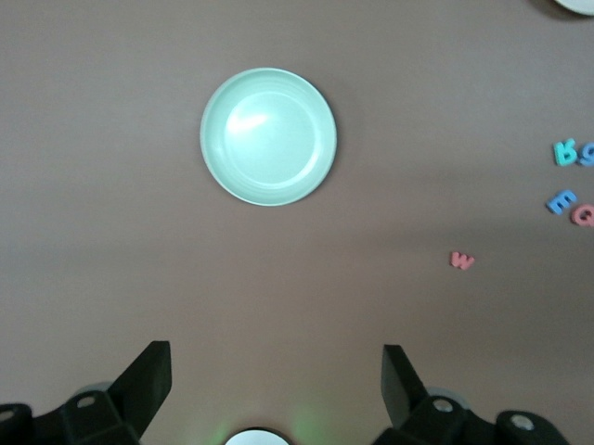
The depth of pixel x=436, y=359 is 25.3 inches.
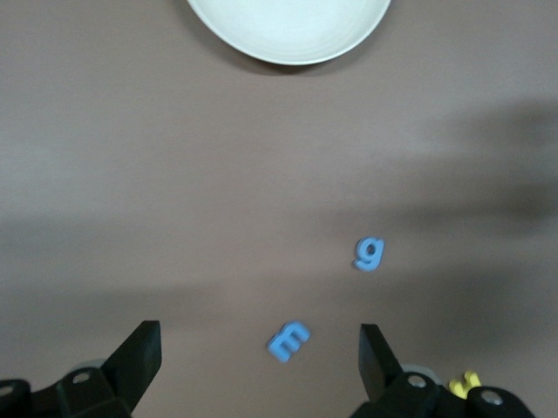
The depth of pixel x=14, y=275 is 11.6 inches.
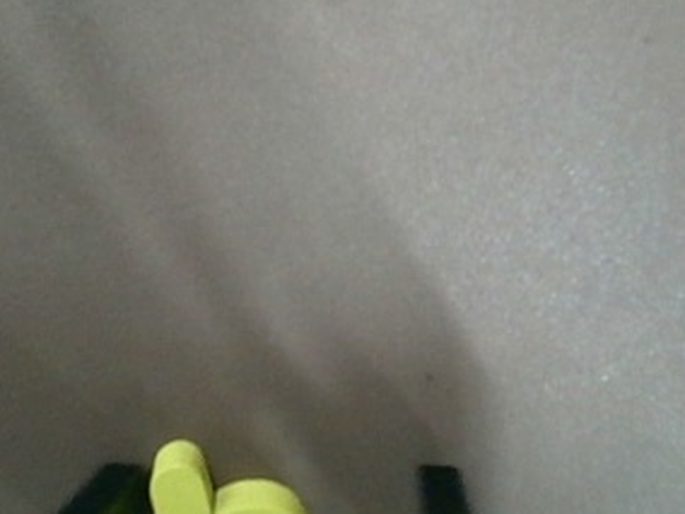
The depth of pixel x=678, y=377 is 6.2 inches.
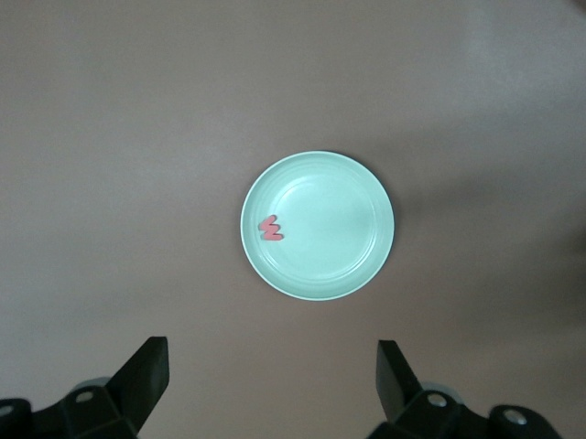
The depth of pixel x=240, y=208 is 19.4 inches.
